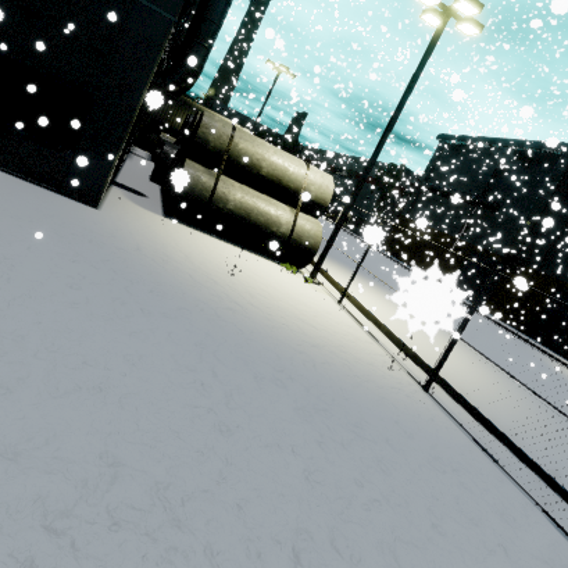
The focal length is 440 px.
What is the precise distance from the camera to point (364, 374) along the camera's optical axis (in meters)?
9.31

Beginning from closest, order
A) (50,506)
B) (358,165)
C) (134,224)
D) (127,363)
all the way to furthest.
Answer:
1. (50,506)
2. (127,363)
3. (134,224)
4. (358,165)

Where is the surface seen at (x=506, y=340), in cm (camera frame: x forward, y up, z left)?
(2857, -340, -1368)

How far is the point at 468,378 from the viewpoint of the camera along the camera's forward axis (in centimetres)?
1275

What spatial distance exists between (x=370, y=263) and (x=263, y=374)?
28.8 meters

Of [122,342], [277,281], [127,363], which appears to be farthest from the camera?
[277,281]

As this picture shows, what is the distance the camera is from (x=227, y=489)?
4298 millimetres

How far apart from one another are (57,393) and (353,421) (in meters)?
4.32

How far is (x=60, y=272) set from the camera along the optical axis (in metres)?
6.76

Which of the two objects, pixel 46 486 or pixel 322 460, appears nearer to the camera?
pixel 46 486

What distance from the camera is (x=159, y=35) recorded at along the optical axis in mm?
10121

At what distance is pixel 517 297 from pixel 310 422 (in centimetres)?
3650

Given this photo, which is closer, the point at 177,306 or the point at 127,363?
the point at 127,363

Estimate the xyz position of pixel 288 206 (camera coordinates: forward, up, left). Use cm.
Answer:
(1630, 292, -13)

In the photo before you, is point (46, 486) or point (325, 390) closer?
point (46, 486)

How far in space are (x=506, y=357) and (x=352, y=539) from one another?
1993 centimetres

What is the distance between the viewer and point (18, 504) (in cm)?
313

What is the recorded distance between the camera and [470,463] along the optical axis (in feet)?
25.4

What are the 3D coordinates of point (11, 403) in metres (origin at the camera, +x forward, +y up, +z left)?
(3.92, -1.04, 2.41)

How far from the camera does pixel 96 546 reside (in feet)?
10.4

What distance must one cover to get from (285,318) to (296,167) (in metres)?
7.79

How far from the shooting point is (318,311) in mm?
12327

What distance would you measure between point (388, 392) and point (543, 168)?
39.5 meters
